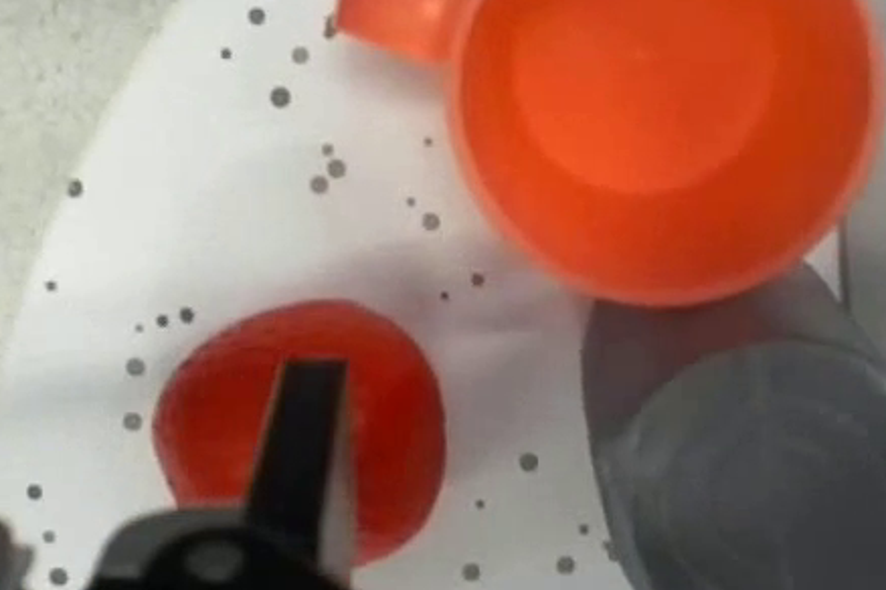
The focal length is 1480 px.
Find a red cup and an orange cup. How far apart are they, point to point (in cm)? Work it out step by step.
Red cup: at (213, 427), depth ~ 21.9 cm
Orange cup: at (664, 85), depth ~ 23.3 cm
Difference in the image plane ~ 8.6 cm
Depth difference = 23.3 - 21.9 = 1.4 cm
Total distance = sqrt(difference in the image plane**2 + depth difference**2) = sqrt(8.6**2 + 1.4**2) = 8.7 cm
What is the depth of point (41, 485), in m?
0.25
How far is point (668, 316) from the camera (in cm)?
19.9
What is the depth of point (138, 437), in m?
0.25
